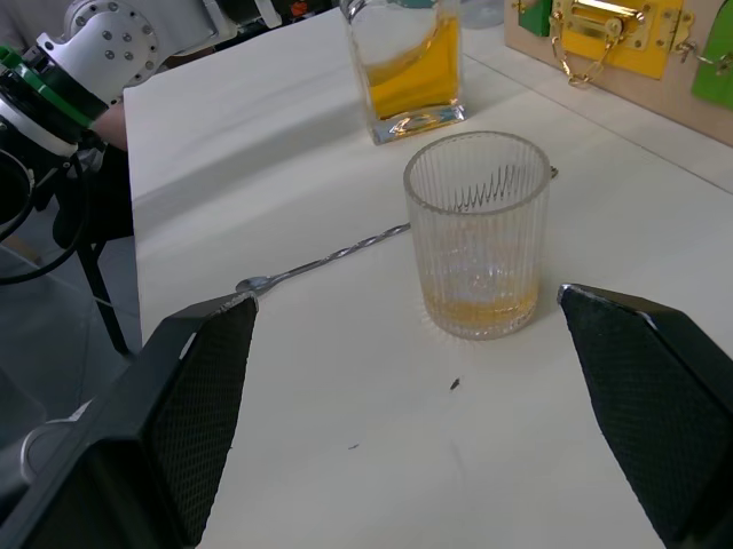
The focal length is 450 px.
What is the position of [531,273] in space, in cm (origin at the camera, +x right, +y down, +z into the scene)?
(8.4, 0.2, 22.9)

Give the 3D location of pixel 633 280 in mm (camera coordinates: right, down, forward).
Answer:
(155, 6, 258)

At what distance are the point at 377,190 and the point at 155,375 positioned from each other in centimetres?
31.4

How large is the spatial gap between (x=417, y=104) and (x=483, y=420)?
283 millimetres

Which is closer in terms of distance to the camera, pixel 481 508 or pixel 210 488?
pixel 210 488

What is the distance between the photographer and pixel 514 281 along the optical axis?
0.225m

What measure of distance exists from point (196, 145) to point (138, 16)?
164mm

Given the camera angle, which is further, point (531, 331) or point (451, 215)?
point (531, 331)

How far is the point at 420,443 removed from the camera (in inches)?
8.60

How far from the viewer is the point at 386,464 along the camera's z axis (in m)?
0.214

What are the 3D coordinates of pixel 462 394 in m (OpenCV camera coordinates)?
(0.049, 0.064, 0.232)

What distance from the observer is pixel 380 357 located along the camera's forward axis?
25.7 centimetres

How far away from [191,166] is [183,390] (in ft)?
1.397

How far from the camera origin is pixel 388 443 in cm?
22.1

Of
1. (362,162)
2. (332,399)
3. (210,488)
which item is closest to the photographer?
(210,488)

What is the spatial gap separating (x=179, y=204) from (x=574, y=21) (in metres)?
0.386

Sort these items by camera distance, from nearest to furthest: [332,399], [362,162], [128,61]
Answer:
[332,399] → [128,61] → [362,162]

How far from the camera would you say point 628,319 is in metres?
0.078

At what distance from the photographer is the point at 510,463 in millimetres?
204

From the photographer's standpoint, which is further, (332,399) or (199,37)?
(199,37)

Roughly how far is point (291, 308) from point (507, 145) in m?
0.164

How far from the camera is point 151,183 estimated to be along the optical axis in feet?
1.432

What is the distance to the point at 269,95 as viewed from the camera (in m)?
0.521
